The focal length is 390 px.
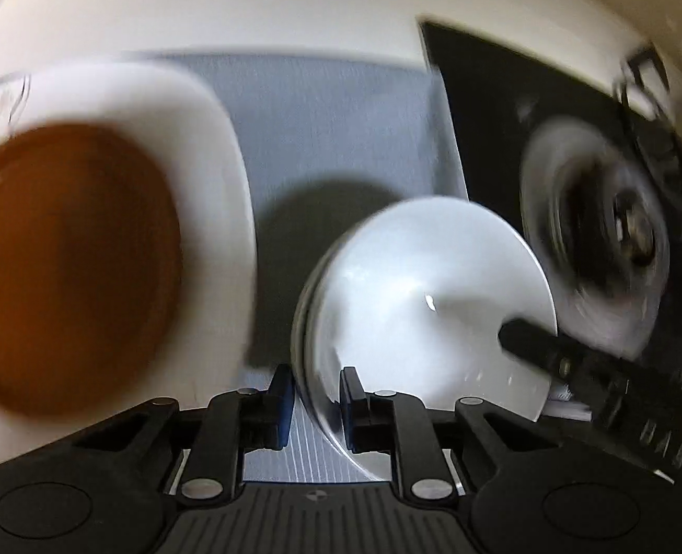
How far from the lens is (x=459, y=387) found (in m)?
0.18

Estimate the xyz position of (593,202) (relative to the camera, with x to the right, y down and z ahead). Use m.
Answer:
(0.190, -0.057, 0.246)

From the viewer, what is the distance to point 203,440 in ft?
0.25

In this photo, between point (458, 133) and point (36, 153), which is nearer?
point (36, 153)

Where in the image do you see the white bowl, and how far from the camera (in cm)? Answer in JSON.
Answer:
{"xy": [432, 299], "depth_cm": 18.5}

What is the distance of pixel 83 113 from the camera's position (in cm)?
15.4

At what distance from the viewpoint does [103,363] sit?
0.497ft

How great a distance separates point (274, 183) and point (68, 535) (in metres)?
0.18

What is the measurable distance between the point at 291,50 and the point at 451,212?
0.15 m

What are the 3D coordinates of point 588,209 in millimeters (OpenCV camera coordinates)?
(187, -51, 248)

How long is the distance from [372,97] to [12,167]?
0.21 meters

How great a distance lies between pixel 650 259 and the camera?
240mm

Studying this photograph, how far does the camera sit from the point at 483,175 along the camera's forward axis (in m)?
0.24

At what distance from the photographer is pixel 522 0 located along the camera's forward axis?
295 mm

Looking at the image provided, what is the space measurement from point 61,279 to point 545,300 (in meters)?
0.23

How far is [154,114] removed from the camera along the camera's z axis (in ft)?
0.52

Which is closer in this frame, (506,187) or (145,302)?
(145,302)

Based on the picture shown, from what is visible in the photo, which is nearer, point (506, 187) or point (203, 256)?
point (203, 256)
